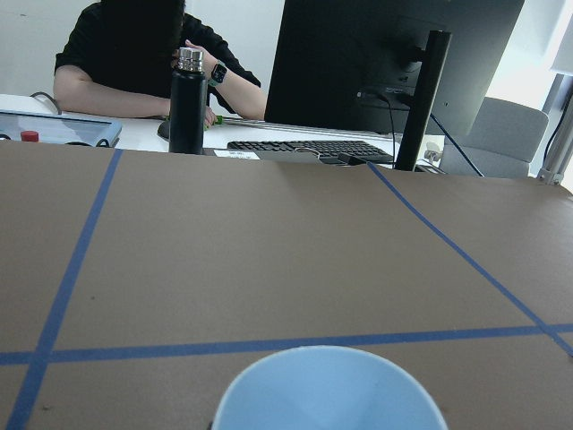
Report the depth value at the surface at (384, 216). A rough figure will do. -> The camera is 538 mm from the surface at (384, 216).
Find which of the seated person at (135, 64) and the black bottle at (186, 102) lies farther from the camera. -> The seated person is more distant.
What is the depth value of the monitor at (386, 58)? A rough figure will do. -> Around 773 mm.
What's the camera's distance to the surface at (30, 98)? A rough figure will do. -> 1119 mm or so.
Of the surface at (229, 255) and the surface at (435, 71), which is a longer way from the camera? -> My answer is the surface at (435, 71).
Identify whichever of the surface at (175, 275) and the surface at (119, 356) lies farther from the camera. -> the surface at (175, 275)
depth of the surface at (405, 384)
A rough figure will do. -> Maybe 191 mm.
